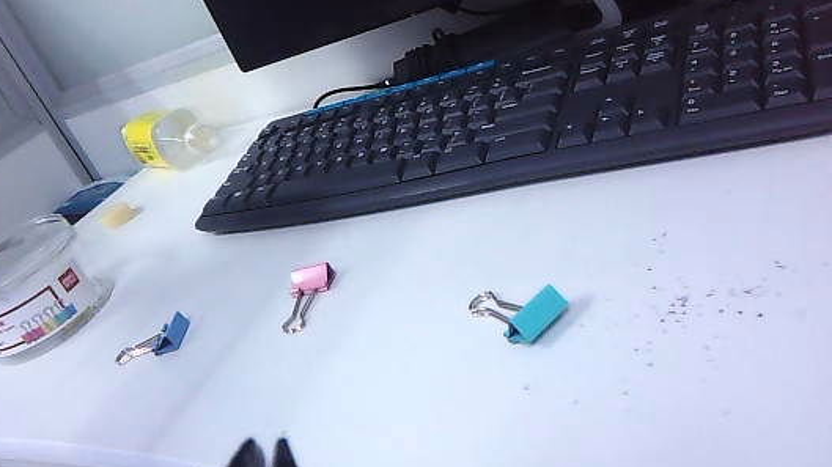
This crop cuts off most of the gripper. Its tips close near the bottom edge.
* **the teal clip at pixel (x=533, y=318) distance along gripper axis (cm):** 16.1
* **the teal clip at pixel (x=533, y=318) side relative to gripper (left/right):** right
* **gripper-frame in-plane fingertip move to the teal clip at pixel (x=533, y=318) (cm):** 8.7 to the right and 12.6 down
